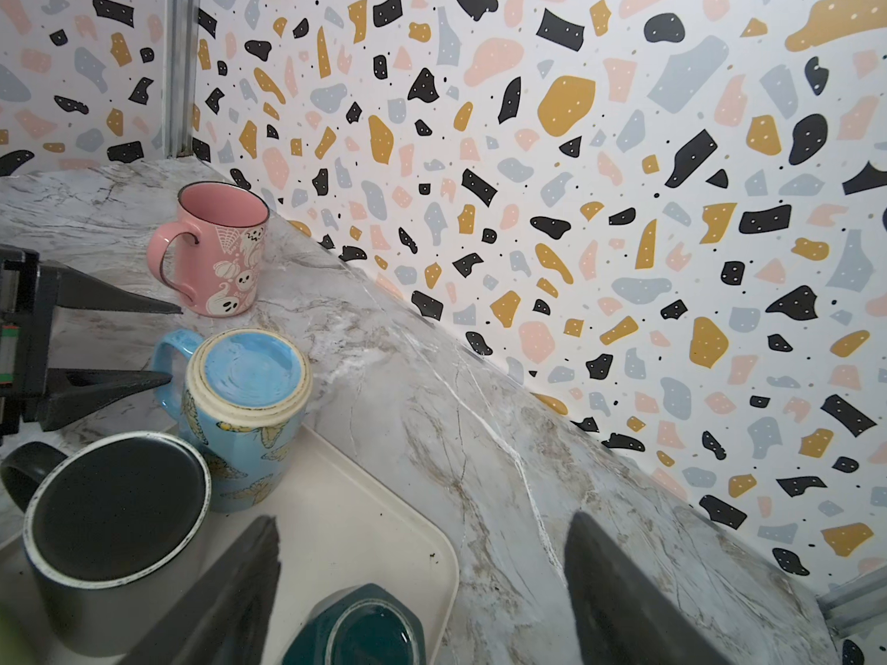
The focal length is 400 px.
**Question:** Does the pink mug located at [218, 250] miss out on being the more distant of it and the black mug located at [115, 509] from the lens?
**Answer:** no

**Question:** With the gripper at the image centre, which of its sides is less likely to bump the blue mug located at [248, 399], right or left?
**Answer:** right

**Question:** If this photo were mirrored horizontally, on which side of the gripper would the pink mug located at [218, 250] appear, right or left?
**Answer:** right

